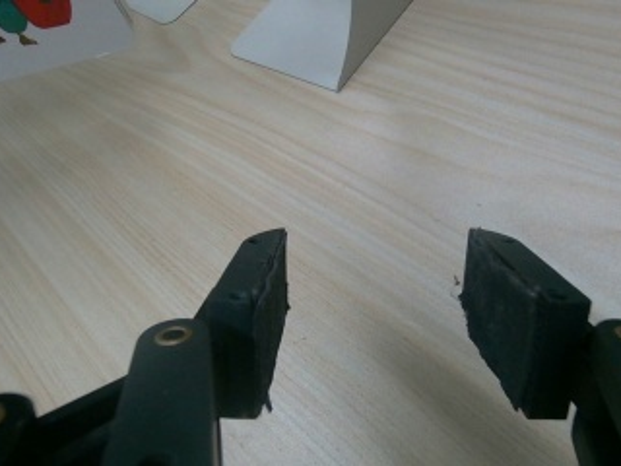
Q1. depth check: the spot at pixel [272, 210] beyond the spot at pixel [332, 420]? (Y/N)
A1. Y.

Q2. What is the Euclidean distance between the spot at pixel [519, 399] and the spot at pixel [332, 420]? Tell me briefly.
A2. Around 8.0 cm, point to point.

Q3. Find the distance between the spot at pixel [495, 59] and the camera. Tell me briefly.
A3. About 18.2 cm from the camera.

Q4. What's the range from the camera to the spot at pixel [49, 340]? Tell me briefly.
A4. Roughly 19.5 cm.

